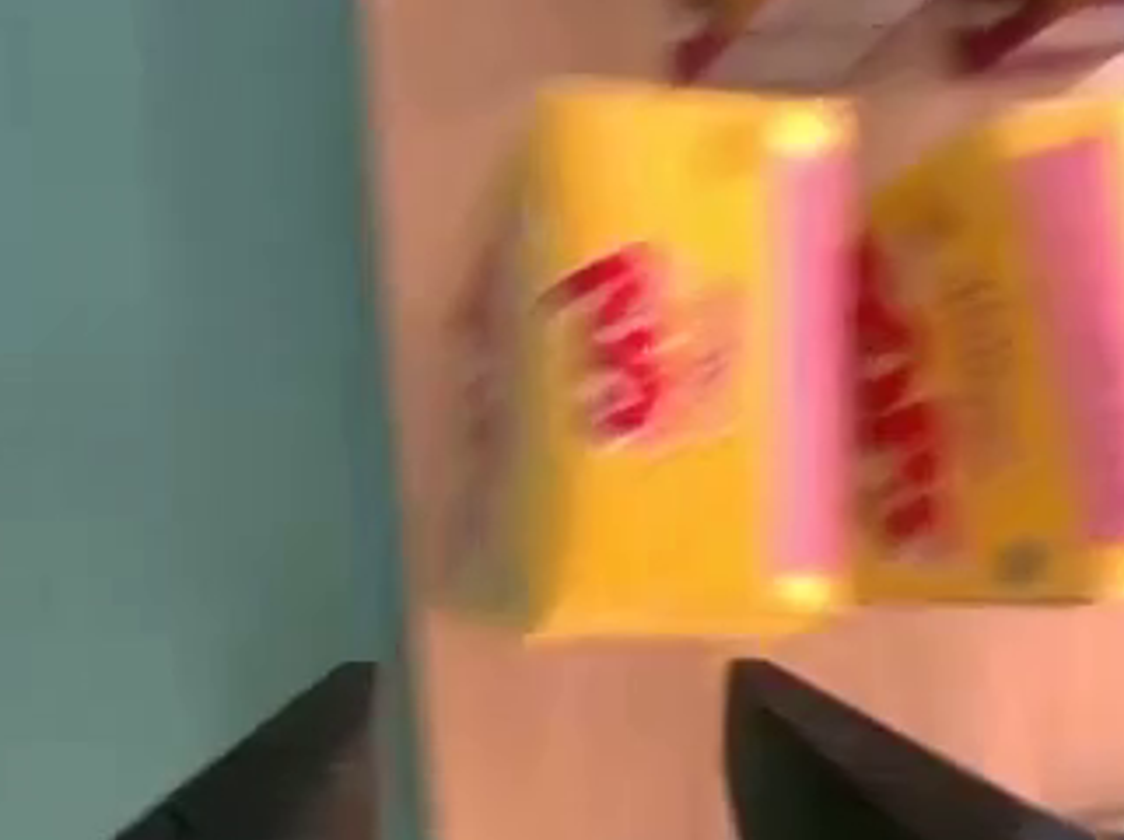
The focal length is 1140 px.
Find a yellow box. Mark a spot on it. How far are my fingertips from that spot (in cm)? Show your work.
Where the fingertips would meet: at (588, 723), depth ~ 10.9 cm
Yellow box: at (1097, 407), depth ~ 15.3 cm
Forward = object depth - fingertip depth = 15.3 - 10.9 = 4.4 cm
Right of the fingertips ~ 7.3 cm
Down from the fingertips ~ -3.5 cm
Straight-line distance = sqrt(forward**2 + right**2 + down**2) = sqrt(4.4**2 + 7.3**2 + (-3.5)**2) = 9.2 cm
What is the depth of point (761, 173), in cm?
14.2
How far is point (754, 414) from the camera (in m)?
0.140
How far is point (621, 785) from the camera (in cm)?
26.4
